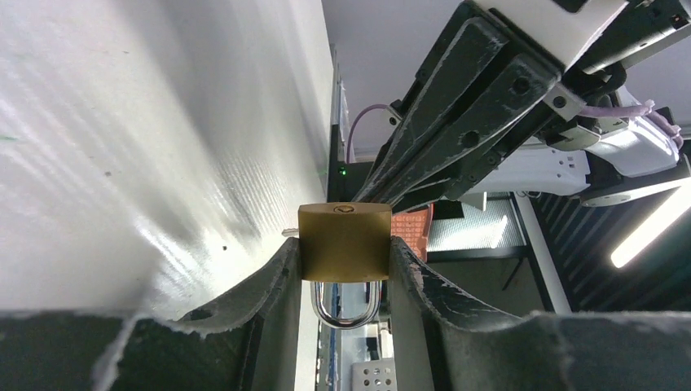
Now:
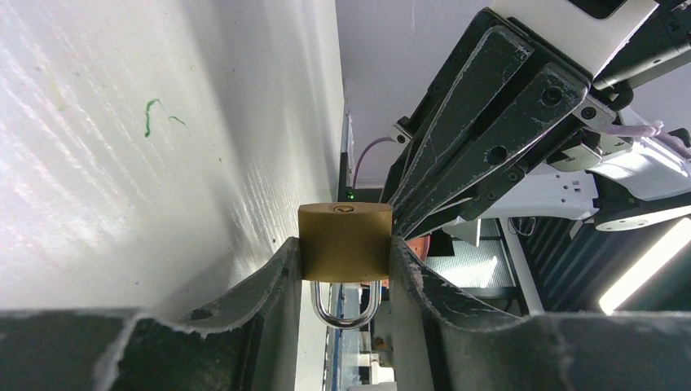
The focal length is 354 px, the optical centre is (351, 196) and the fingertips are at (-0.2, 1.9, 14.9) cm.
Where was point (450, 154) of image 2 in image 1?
[428, 136]
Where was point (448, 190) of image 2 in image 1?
[424, 169]
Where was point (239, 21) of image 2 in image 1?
out of view
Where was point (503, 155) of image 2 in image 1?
[476, 139]
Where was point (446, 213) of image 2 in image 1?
[429, 193]
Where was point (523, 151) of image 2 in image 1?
[497, 136]
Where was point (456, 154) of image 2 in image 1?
[434, 136]
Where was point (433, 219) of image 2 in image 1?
[412, 198]
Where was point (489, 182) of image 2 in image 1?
[470, 163]
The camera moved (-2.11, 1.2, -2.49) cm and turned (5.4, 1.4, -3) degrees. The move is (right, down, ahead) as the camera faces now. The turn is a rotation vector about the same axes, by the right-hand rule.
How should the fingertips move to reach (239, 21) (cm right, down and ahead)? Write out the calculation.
Match in image 1: out of view, so can't triangulate
Depth ≈ 14.0 cm
Right of the camera = (x - centre x) × depth / focal length = (239 - 351) × 14.0 / 354 = -4.4 cm
Down from the camera = (y - centre y) × depth / focal length = (21 - 196) × 14.0 / 354 = -6.9 cm
Offset = (right, down, depth) - fingertips = (-4.4, -6.9, 14.0) - (-0.2, 1.9, 14.9) = (-4.2, -8.8, -0.9) cm
Between the fingers? no
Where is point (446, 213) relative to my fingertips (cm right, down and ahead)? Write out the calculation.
Match in image 1: (429, 193)
Lens distortion: small
Without the rotation = (429, 193) rotated by (-5.4, -1.4, 3) degrees = (419, 230)
Disparity in x = 419 - 446 = -27 px
Pixels from centre = 419 - 351 = 68 px
Depth = (focal length × move right - pixels from centre × move ahead) / disparity = (354 × (-2.11) - 68 × (-2.49)) / (-27) = (-746.94 - (-169.32)) / (-27) = -577.62 / (-27) = 21.4 cm
Right of the camera = (x - centre x) × depth / focal length = (446 - 351) × 21.4 / 354 = 5.7 cm
Down from the camera = (y - centre y) × depth / focal length = (213 - 196) × 21.4 / 354 = 1.0 cm
Offset = (right, down, depth) - fingertips = (5.7, 1.0, 21.4) - (-0.2, 1.9, 14.9) = (5.9, -0.9, 6.5) cm
Between the fingers? no
